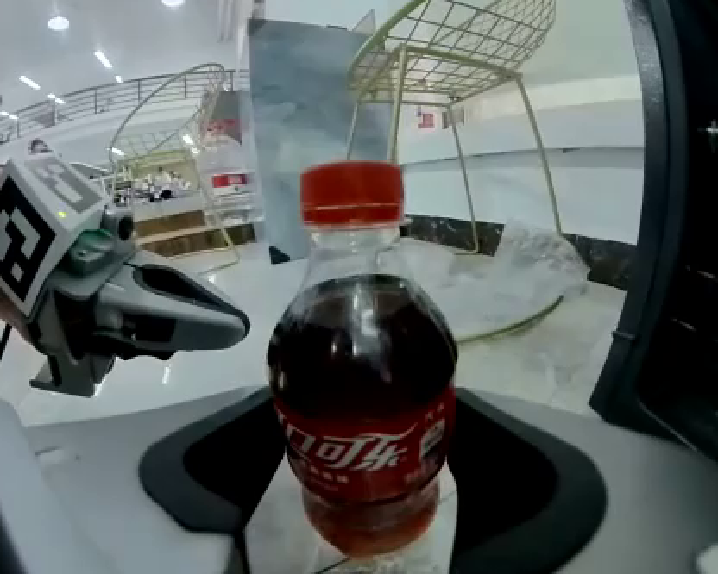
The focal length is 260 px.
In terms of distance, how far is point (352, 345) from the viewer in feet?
0.24

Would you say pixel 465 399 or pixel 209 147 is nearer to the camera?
pixel 465 399

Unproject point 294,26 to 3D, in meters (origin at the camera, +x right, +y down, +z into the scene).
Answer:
(-0.210, -0.791, 0.559)

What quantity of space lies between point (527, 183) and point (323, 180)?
64.4 cm

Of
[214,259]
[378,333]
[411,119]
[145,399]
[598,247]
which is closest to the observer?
[378,333]

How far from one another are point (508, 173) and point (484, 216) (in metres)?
0.14

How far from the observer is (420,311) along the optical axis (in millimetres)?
84

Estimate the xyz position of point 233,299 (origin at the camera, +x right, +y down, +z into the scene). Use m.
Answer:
(-0.290, 0.031, 0.574)

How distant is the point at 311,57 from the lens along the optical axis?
0.62 meters

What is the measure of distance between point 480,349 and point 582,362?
133mm

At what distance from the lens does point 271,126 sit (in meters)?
0.66

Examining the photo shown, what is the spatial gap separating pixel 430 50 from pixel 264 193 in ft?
1.94

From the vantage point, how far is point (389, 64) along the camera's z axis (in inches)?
12.18

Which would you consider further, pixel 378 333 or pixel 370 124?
pixel 370 124

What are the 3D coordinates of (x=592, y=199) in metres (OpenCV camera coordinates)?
(0.475, -0.169, 0.394)

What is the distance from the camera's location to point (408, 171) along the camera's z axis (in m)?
0.89

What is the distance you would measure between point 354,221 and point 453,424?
0.280 feet

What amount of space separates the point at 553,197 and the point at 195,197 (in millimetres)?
1835

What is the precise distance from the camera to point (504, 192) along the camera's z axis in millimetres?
579

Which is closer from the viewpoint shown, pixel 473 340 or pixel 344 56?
pixel 473 340

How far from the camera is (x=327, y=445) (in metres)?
0.08

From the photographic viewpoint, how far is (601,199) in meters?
0.38

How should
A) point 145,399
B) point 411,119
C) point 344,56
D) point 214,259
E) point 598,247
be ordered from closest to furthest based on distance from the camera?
point 145,399 < point 598,247 < point 344,56 < point 411,119 < point 214,259
